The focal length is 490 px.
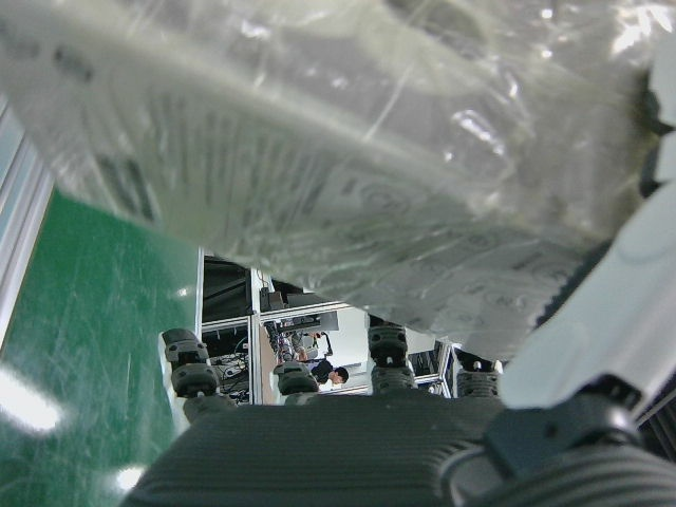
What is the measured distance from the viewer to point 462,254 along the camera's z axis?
159mm

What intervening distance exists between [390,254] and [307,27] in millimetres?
77

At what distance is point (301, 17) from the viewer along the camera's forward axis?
13.6 centimetres

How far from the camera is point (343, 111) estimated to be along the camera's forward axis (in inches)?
5.28

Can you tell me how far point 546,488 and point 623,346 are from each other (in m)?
0.03

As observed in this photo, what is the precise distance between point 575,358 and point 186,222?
14.2cm

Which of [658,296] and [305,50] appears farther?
[305,50]

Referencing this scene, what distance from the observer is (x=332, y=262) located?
18.4 cm

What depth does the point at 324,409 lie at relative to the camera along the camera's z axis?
10.0 cm

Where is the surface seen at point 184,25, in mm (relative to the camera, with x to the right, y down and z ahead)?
(-41, -62, 131)

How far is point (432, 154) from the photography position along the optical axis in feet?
0.45

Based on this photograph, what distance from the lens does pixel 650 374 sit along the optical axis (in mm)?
87

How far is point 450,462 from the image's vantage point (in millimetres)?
86

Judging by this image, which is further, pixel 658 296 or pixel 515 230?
pixel 515 230

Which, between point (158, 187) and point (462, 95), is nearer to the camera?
point (462, 95)

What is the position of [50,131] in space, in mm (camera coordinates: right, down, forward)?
(-96, -42, 163)
